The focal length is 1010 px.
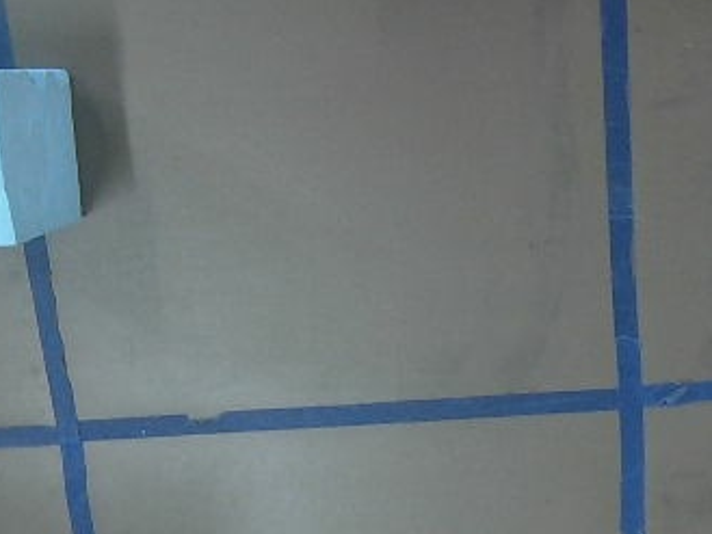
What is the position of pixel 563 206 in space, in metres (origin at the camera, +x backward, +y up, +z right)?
(-0.396, 0.024, 0.082)

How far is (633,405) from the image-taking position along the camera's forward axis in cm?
40.8

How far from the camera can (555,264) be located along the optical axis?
1.317 feet

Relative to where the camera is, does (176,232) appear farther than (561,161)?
Yes

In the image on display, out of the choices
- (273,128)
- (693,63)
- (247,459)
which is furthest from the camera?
(247,459)

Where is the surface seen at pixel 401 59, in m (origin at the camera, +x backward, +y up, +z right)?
(-0.394, 0.080, 0.018)

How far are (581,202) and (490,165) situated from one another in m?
0.039

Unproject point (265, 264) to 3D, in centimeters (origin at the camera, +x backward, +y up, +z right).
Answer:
(-41.9, 0.1, -3.7)

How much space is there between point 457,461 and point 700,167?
6.16 inches

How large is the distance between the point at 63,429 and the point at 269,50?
188 mm

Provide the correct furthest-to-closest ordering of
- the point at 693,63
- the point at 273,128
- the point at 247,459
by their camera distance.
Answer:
1. the point at 247,459
2. the point at 273,128
3. the point at 693,63

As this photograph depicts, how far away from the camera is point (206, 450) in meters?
0.440

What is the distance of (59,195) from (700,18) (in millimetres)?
256

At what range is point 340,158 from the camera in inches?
15.98

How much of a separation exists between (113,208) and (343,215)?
0.095 metres

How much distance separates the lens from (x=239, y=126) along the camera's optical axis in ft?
1.343

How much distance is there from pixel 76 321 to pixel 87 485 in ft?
0.248

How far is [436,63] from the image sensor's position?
0.393 meters

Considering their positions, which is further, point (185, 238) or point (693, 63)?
point (185, 238)

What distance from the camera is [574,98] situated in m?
0.387

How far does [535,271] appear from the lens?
0.403 metres

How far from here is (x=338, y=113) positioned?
15.84 inches

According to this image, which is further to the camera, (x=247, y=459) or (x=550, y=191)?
(x=247, y=459)
